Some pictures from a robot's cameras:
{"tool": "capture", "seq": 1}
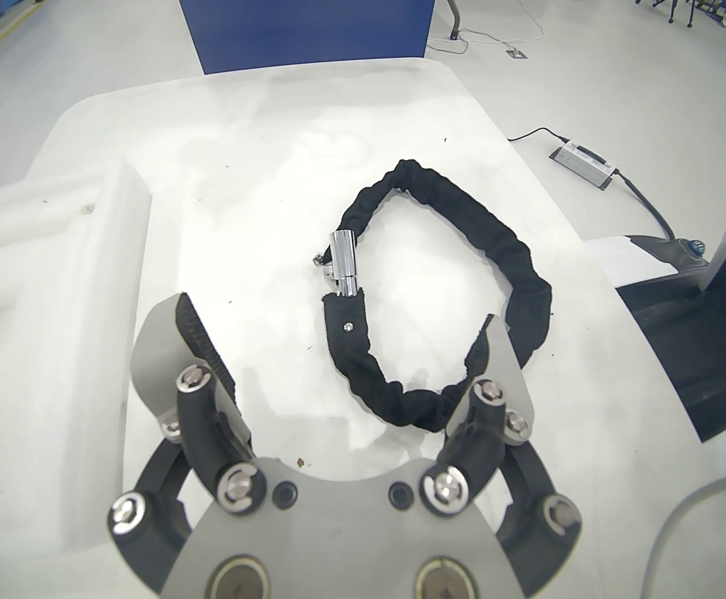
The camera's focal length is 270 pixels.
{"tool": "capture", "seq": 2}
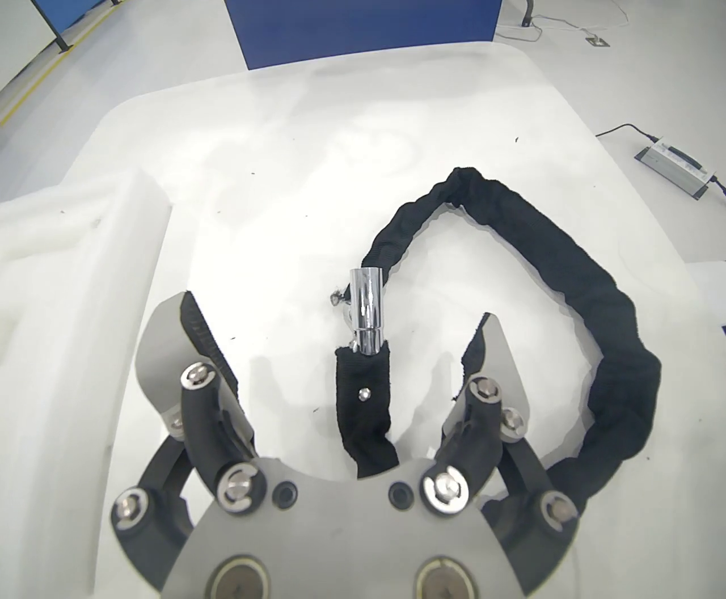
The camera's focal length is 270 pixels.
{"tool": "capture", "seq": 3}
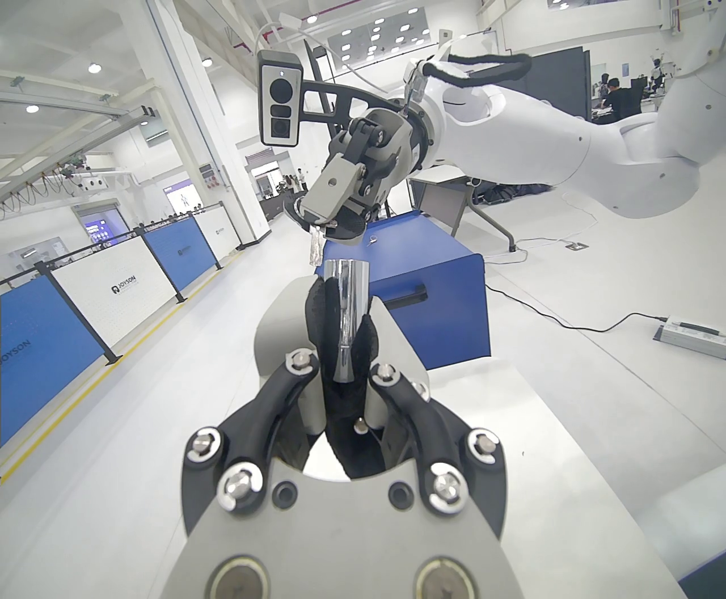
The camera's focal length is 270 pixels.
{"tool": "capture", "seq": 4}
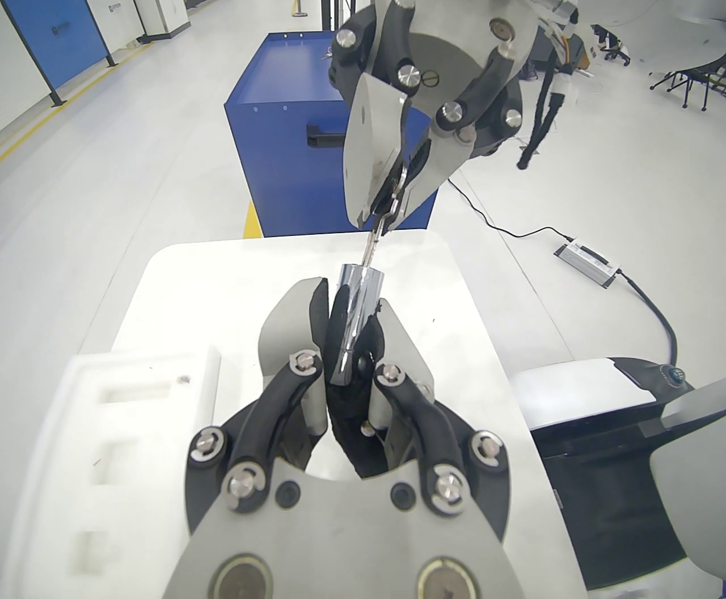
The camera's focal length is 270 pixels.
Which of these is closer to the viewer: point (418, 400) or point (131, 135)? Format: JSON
{"answer": "point (418, 400)"}
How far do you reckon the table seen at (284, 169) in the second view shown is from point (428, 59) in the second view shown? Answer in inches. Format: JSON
{"answer_in": 10.2}
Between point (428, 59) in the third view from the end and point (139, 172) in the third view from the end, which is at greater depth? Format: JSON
{"answer": "point (428, 59) in the third view from the end"}
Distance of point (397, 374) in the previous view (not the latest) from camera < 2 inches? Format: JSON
{"answer": false}
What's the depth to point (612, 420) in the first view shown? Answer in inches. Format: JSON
{"answer_in": 7.1}
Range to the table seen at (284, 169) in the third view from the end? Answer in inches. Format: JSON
{"answer_in": 10.4}
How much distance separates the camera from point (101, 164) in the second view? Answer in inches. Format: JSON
{"answer_in": 12.3}
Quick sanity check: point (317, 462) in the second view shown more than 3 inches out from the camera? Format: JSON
{"answer": true}
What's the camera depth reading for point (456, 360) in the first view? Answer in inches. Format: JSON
{"answer_in": 7.9}
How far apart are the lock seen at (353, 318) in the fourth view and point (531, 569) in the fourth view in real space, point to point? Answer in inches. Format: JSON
{"answer_in": 14.5}
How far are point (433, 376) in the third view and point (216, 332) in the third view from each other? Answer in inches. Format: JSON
{"answer_in": 100.2}
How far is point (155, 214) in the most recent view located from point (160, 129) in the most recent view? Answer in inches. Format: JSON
{"answer_in": 47.5}
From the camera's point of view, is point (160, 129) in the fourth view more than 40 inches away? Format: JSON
{"answer": true}
